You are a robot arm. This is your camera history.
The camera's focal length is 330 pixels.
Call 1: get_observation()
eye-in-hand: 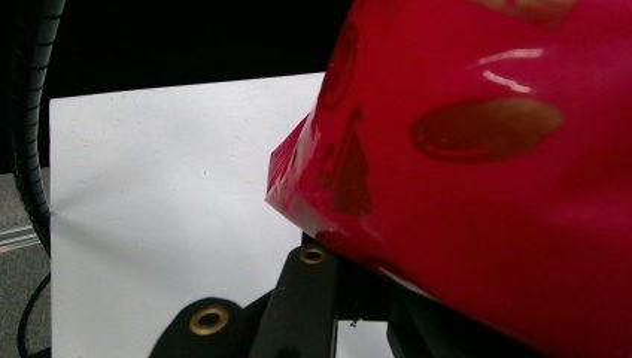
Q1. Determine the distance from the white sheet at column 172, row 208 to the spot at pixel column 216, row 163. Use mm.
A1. 60 millimetres

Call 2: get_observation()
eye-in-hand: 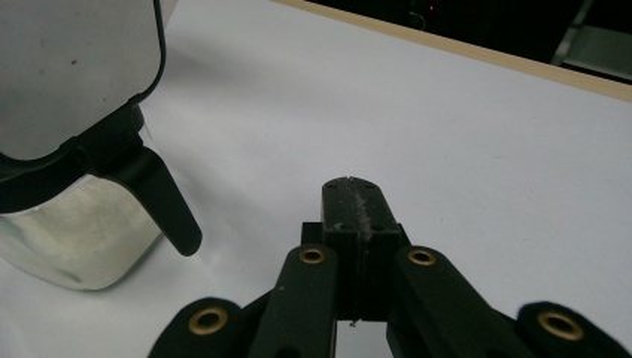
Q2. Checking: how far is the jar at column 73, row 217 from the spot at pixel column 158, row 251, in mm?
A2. 55 millimetres

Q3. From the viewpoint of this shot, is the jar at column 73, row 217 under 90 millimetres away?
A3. no

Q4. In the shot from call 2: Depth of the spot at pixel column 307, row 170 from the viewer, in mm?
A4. 232 millimetres

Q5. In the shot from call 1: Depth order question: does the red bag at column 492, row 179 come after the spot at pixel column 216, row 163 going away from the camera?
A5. no

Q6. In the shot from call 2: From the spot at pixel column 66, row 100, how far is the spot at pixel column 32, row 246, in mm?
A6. 79 millimetres

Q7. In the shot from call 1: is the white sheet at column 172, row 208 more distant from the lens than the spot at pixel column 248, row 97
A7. no

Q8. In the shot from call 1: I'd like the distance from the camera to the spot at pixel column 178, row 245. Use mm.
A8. 213 millimetres

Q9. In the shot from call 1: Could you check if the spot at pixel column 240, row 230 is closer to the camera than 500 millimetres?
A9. yes

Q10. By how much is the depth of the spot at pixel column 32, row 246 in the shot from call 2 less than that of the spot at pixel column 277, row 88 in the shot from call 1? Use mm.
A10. 266 millimetres

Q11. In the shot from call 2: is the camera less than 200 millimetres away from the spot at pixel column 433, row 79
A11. no

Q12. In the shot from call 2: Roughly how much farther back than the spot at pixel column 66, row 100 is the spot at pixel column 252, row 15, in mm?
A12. 357 millimetres

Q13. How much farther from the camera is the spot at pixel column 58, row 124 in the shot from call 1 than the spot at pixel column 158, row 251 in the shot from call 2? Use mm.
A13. 111 millimetres

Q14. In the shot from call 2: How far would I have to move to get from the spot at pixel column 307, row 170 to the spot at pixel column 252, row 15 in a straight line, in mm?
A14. 328 millimetres

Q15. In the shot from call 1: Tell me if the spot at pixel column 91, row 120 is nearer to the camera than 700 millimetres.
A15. yes

